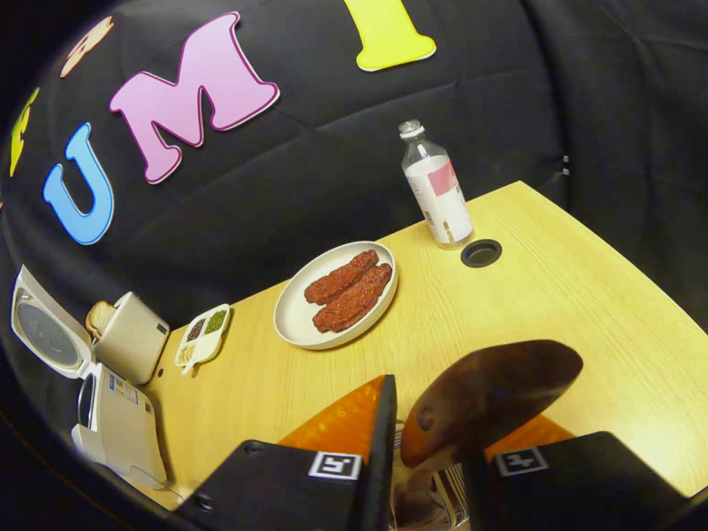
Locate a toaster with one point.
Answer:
[130, 339]

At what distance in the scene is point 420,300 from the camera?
0.350 metres

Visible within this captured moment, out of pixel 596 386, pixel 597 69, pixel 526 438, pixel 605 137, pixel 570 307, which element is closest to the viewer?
pixel 526 438

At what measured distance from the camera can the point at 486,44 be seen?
17.16 inches

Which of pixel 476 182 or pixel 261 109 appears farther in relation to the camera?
pixel 476 182

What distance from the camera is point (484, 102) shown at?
1.712 feet

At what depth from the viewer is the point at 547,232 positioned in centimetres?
32.1

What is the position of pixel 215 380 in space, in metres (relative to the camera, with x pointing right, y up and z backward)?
(-0.249, -0.221, -0.429)

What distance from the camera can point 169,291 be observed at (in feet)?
2.310

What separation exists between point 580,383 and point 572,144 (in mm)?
752

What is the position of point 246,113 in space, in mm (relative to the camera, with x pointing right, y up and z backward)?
(-237, 334, -493)

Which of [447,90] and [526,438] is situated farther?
[447,90]

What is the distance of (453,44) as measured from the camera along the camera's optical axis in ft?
1.444

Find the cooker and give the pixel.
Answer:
(113,416)

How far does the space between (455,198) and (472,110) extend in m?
0.366

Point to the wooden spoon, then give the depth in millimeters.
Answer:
[494, 393], 55 millimeters

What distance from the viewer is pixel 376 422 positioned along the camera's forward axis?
0.321ft

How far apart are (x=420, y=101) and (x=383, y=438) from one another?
642 mm

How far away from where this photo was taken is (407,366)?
0.286m

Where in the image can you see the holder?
[430,511]

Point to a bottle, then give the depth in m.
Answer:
(435, 189), 0.347 m

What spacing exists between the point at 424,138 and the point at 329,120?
28.0 centimetres
